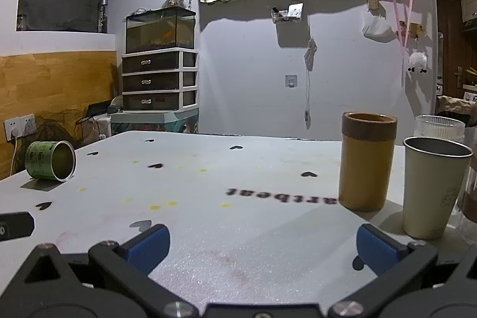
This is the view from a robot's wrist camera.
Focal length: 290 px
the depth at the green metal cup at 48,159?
~38.9 cm
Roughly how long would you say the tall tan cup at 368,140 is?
~12.7 cm
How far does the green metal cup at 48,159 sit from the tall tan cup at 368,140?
~49.2 cm
